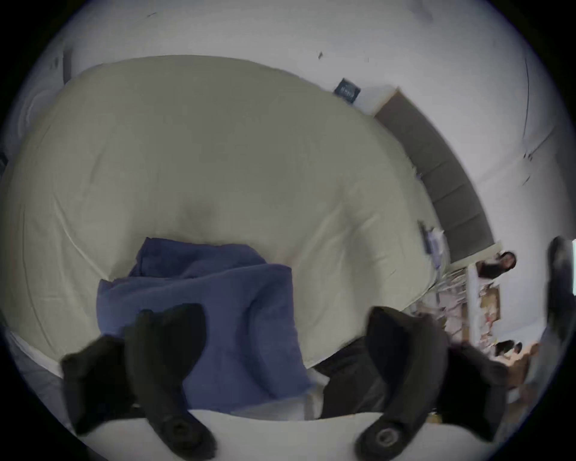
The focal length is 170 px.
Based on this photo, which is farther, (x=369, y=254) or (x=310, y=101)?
(x=310, y=101)

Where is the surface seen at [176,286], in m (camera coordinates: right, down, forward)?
(-0.106, 0.052, 0.133)

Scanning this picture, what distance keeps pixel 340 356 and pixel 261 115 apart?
576 mm

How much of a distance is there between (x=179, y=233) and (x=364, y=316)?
333 mm

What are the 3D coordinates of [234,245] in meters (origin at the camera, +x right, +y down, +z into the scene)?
(-0.066, 0.018, 0.203)

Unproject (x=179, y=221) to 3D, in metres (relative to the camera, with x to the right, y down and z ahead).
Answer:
(-0.137, -0.012, 0.187)

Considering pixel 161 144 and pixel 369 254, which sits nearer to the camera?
pixel 161 144

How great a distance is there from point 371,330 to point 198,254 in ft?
0.589

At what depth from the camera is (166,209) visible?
0.182 meters

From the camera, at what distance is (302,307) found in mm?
226

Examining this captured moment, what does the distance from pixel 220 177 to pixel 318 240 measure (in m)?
0.187

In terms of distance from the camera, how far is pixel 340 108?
0.674 meters

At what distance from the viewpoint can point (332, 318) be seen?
0.242 metres

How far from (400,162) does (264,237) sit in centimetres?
84.5

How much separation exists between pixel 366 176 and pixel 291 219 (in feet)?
1.066

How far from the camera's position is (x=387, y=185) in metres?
0.512

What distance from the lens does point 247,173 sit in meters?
0.262

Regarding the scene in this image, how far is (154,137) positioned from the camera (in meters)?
0.201

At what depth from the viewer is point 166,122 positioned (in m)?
0.219

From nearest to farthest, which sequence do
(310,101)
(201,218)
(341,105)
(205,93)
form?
(201,218) → (205,93) → (310,101) → (341,105)

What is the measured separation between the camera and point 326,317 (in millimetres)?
238

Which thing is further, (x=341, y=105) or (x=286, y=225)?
(x=341, y=105)

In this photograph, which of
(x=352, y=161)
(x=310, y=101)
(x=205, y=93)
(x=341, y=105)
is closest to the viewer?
(x=205, y=93)
